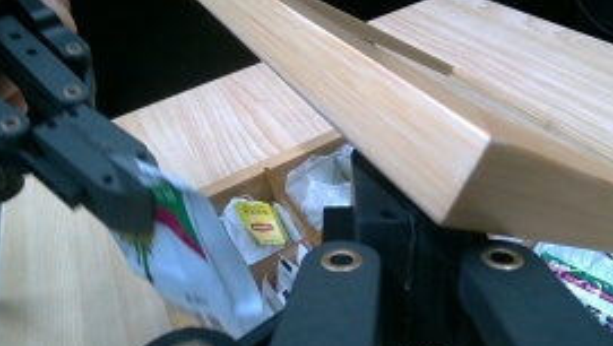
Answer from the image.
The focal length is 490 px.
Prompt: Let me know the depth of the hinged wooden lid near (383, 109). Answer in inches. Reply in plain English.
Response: Measured from the camera, the hinged wooden lid near (383, 109) is 3 inches away.

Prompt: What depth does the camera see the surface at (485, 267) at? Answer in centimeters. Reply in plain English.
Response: The distance from the camera to the surface at (485, 267) is 7 centimeters.

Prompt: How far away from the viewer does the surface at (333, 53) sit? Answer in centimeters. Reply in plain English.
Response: The surface at (333, 53) has a depth from the camera of 9 centimeters.

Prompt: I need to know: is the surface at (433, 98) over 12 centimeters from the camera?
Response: No.

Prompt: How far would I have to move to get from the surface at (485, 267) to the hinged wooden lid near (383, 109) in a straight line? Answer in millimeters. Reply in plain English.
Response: The Euclidean distance from the surface at (485, 267) to the hinged wooden lid near (383, 109) measures 29 millimeters.

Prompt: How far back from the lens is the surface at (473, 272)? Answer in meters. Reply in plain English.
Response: The distance from the camera to the surface at (473, 272) is 0.07 meters.

